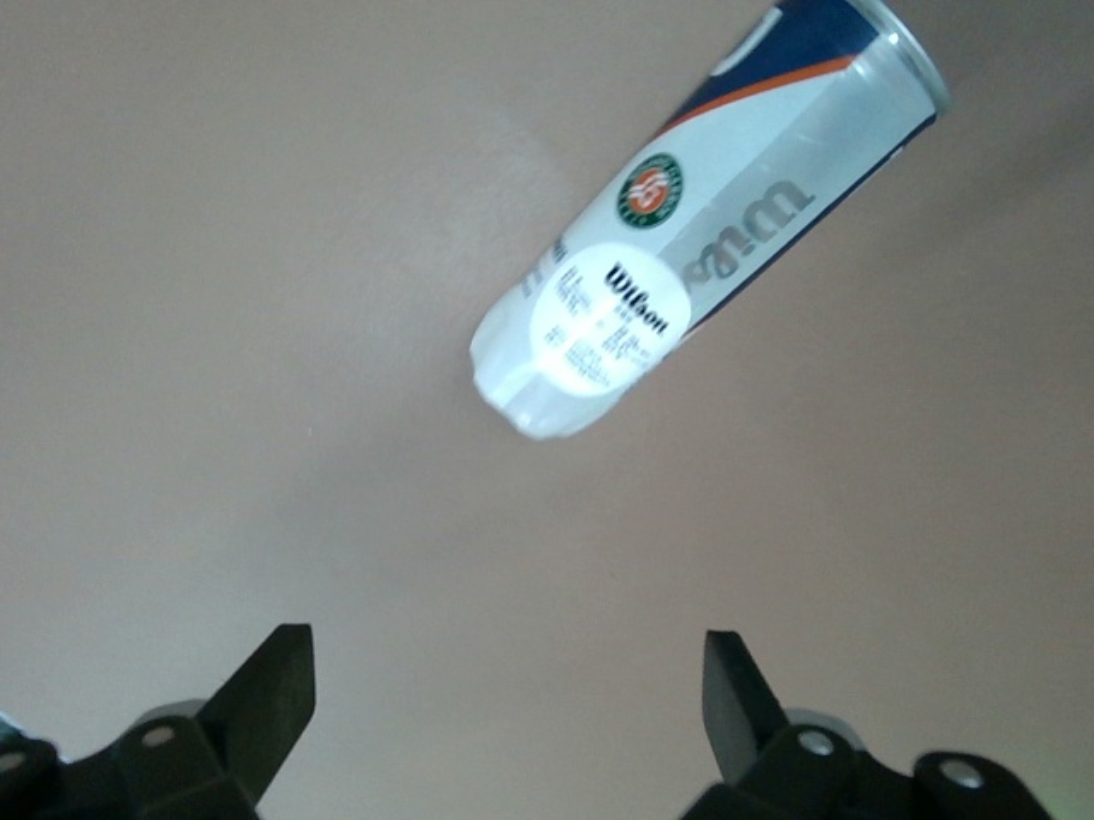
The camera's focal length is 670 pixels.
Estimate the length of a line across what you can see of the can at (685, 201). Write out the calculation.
True size ~ 6.7 cm
Edges: (641, 152), (753, 278)
Size in the image = sqrt((753 - 641)**2 + (278 - 152)**2) = 169 px
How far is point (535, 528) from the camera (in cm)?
41.9
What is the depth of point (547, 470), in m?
0.397
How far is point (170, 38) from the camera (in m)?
0.325
